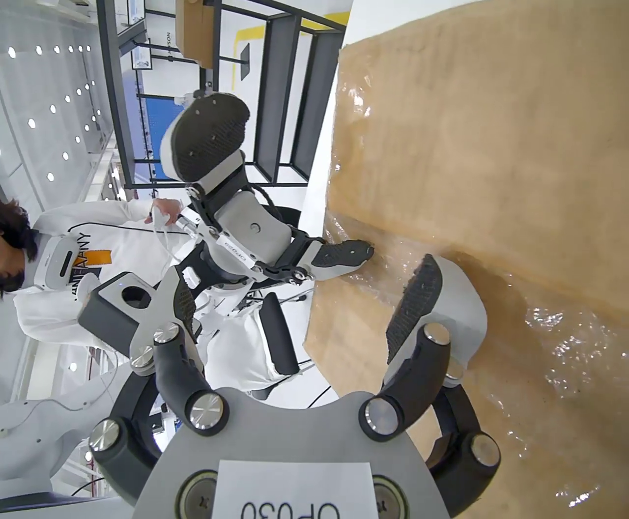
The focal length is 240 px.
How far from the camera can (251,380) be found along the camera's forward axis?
4.617 ft

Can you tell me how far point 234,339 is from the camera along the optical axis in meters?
1.457

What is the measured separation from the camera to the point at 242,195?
0.193 m
